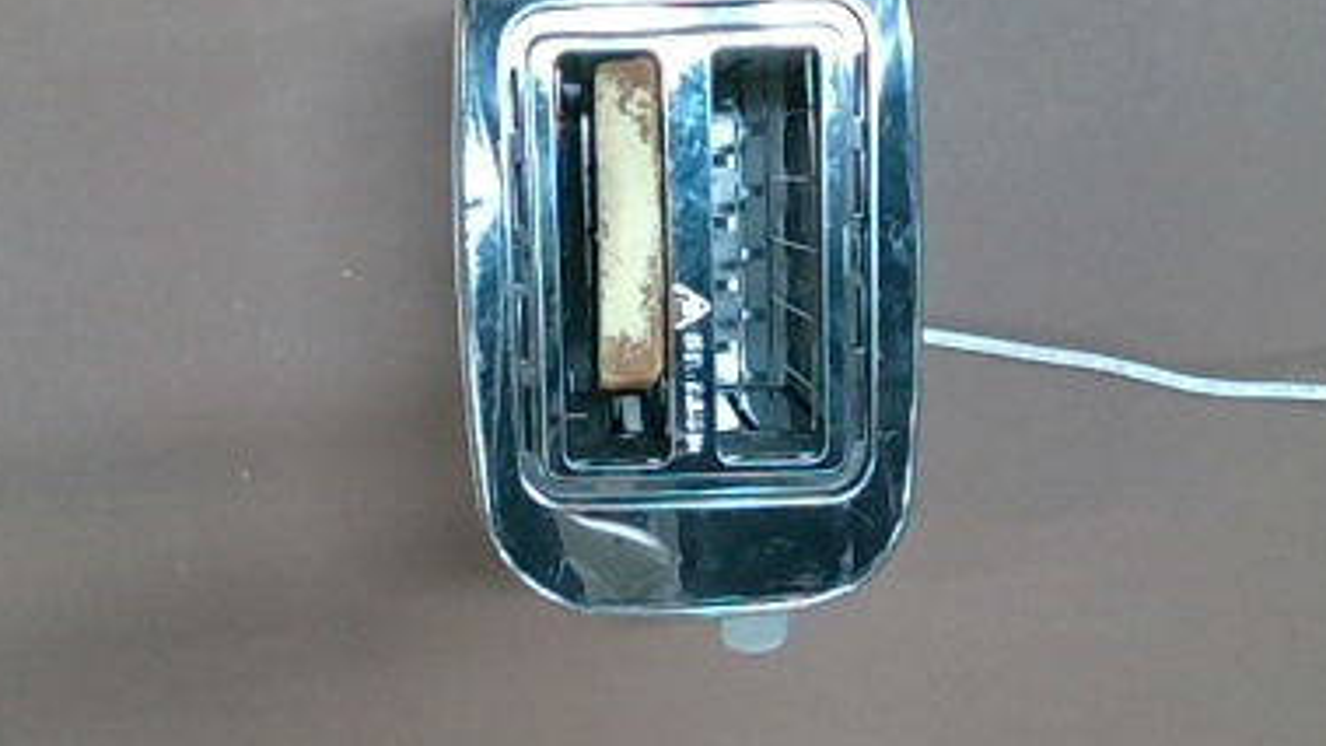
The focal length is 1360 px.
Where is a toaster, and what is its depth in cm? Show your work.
Position in the image: (687, 54)
Opposite edges: (460, 262), (918, 262)
Span in the image = 918 - 460 = 458 px
Physical span ≈ 15.4 cm
Distance = focal length * physical span / span in the image = 1360 * 15.4 / 458 = 45.7 cm
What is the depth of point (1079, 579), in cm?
64.8
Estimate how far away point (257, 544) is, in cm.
66.0
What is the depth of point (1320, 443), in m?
0.636
